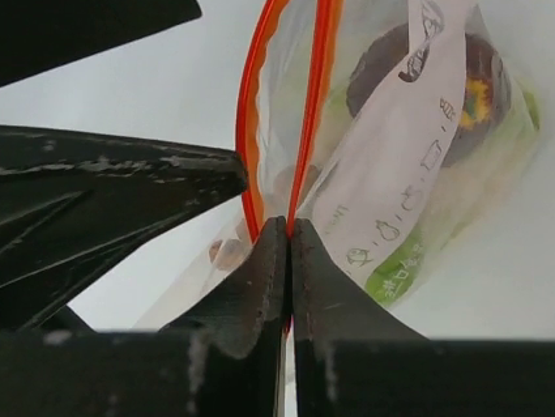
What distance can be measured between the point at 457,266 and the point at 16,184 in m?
0.31

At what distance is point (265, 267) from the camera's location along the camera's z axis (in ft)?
0.35

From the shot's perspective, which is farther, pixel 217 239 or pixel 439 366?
pixel 217 239

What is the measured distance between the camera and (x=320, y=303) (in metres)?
0.09

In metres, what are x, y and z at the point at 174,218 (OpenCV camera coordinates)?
(-0.027, 0.002, 0.131)

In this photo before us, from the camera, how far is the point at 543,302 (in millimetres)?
332

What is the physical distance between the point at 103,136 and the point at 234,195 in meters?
0.04

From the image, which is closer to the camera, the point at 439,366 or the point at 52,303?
the point at 439,366

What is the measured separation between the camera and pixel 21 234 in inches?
4.51

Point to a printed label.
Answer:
(404,137)

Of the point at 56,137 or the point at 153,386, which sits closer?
the point at 153,386

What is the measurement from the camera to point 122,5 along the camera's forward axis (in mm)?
158

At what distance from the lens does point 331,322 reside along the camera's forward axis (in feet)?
0.26

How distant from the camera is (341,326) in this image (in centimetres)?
7.6

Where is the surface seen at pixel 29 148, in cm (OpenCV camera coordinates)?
(-5.0, -1.2, 10.2)

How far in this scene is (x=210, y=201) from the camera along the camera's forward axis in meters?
0.13

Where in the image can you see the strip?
[317,72]

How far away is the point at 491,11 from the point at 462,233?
15.5cm
